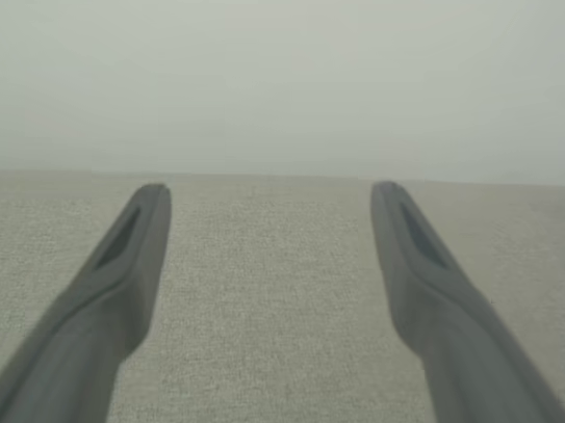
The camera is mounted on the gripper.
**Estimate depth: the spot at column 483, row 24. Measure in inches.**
23.8 inches

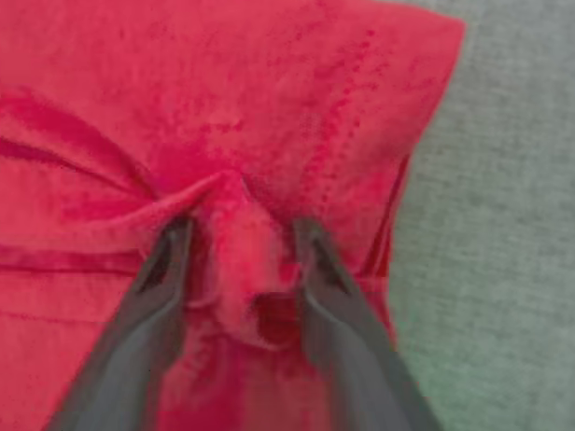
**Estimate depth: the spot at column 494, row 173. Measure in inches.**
4.1 inches

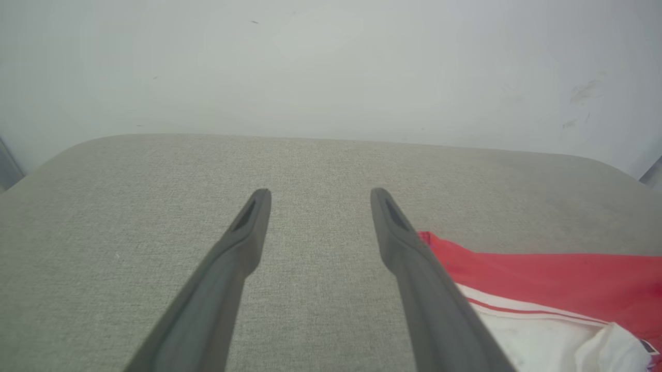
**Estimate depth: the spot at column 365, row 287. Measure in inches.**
8.6 inches

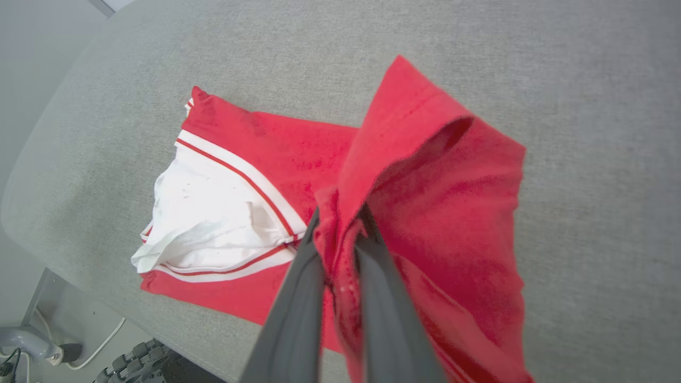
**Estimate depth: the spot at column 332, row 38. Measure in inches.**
10.5 inches

